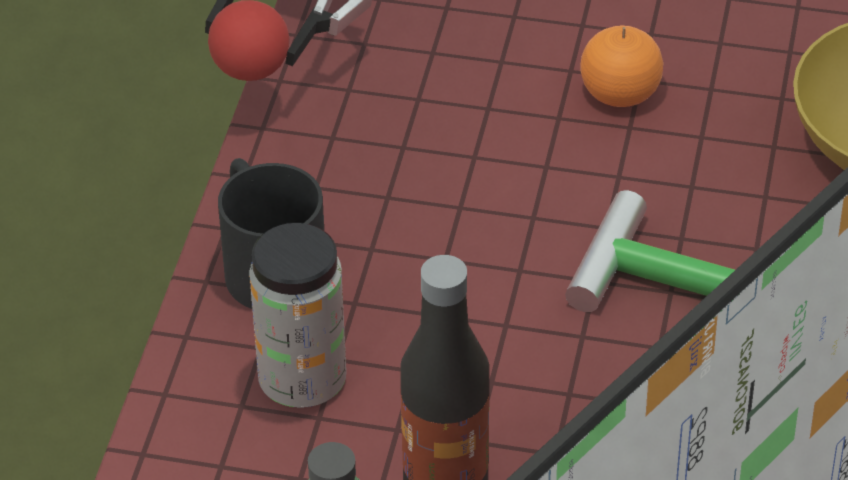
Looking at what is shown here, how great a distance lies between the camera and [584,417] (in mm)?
1347

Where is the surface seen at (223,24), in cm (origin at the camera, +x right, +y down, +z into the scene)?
(-15.6, -16.8, 207.7)

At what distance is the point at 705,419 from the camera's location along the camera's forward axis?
4.810 feet

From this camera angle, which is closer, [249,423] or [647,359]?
[647,359]

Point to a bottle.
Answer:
[444,383]

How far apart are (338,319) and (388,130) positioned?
29.4 centimetres

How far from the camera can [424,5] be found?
226.2 centimetres

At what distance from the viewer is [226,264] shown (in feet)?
6.59

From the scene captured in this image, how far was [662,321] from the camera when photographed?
2.00m

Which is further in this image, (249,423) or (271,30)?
(271,30)

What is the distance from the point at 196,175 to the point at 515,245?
1.06 metres

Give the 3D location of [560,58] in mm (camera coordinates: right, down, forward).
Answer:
(113, -151, 2213)

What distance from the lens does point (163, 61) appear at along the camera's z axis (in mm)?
3206

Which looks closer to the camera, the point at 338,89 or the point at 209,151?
the point at 338,89

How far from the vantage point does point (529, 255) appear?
205.4 centimetres

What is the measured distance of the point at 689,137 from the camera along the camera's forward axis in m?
2.14

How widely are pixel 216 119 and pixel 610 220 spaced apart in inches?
45.80

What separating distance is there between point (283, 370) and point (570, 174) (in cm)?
33.0
